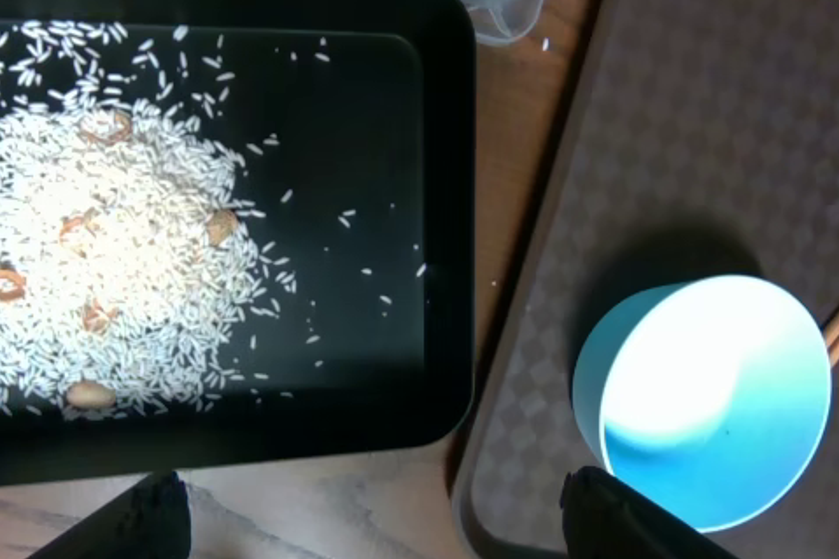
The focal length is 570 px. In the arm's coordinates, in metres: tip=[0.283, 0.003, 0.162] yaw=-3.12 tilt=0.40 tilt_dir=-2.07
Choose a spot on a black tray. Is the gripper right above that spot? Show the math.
Black tray: at (373, 109)
Spot straight below the gripper: (293, 328)
Offset right in the picture ~ 0.036 m
Offset up in the picture ~ 0.098 m
Picture right, in the arm's axes = (cos(yaw), sin(yaw)) = (cos(-3.12), sin(-3.12)) = (-1.000, -0.022)
Picture up, in the arm's axes = (-sin(yaw), cos(yaw)) = (0.022, -1.000)
Move = offset right * picture right + offset up * picture up = 0.036 * (-1.000, -0.022) + 0.098 * (0.022, -1.000) = (-0.034, -0.099) m
Goal = tip + move = (0.283, 0.003) + (-0.034, -0.099) = (0.249, -0.096) m
Distance to move = sqrt((-0.034)**2 + (-0.099)**2) = 0.105 m
Lined up (within 0.02 m)? 0.105 >= 0.02, so no
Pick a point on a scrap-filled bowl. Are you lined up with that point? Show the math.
Scrap-filled bowl: at (701, 393)
Spot straight below the gripper: (293, 328)
Offset right in the picture ~ 0.214 m
Offset up in the picture ~ -0.039 m
Picture right, in the arm's axes = (cos(yaw), sin(yaw)) = (cos(-3.12), sin(-3.12)) = (-1.000, -0.022)
Picture up, in the arm's axes = (-sin(yaw), cos(yaw)) = (0.022, -1.000)
Move = offset right * picture right + offset up * picture up = 0.214 * (-1.000, -0.022) + (-0.039) * (0.022, -1.000) = (-0.215, 0.034) m
Goal = tip + move = (0.283, 0.003) + (-0.215, 0.034) = (0.068, 0.037) m
Distance to move = sqrt((-0.215)**2 + 0.034**2) = 0.218 m
Lined up (within 0.02 m)? 0.218 >= 0.02, so no
